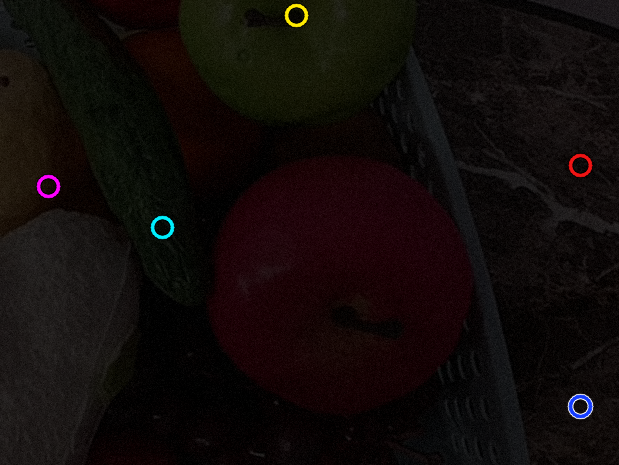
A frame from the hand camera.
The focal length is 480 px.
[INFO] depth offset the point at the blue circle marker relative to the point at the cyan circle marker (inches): 3.2
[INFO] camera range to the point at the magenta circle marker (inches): 5.9
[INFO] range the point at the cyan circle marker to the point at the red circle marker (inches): 8.9
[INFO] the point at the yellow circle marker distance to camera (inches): 5.0
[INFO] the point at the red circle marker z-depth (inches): 9.3
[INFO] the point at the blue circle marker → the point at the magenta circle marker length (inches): 9.7
